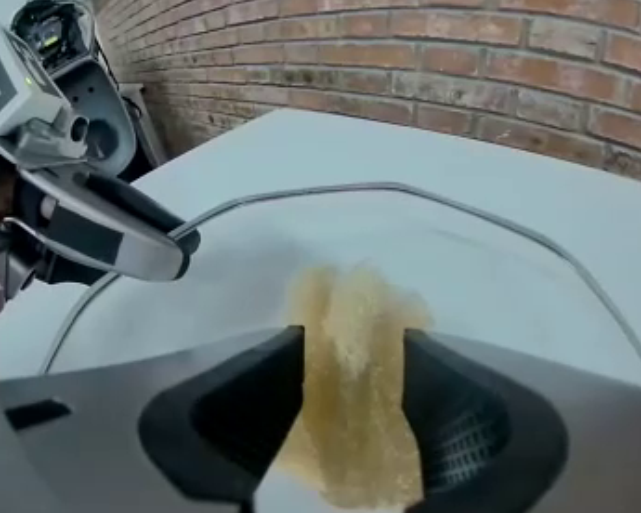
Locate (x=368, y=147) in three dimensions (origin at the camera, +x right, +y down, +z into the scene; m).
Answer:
(0.070, -0.159, 0.385)

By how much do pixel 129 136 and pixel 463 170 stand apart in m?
1.23

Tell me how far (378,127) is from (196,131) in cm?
108.9

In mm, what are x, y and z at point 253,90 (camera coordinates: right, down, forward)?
(-221, -505, 763)

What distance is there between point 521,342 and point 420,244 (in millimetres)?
116

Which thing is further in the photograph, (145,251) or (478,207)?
(478,207)

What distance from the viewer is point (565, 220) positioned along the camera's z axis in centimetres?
23.0

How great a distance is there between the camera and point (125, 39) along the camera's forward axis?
117.3cm

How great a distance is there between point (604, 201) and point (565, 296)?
17.7 cm

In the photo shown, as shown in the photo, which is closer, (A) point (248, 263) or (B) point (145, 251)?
(B) point (145, 251)

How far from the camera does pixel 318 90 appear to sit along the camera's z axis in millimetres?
613

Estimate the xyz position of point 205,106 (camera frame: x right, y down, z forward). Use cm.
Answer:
(-49.0, -59.0, 100.9)

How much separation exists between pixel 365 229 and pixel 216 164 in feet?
0.89

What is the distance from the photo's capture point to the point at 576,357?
0.489 ft

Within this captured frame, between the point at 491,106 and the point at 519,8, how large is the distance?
177mm

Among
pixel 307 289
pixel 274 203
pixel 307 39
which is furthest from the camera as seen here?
pixel 307 39

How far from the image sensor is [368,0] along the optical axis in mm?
388

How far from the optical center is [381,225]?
26.9 centimetres

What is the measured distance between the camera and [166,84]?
1126 mm

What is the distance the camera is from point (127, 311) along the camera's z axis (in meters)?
0.24

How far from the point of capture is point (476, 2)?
0.943ft

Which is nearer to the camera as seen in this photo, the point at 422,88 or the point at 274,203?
the point at 274,203

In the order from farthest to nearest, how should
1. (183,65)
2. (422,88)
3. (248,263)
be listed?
(183,65), (422,88), (248,263)
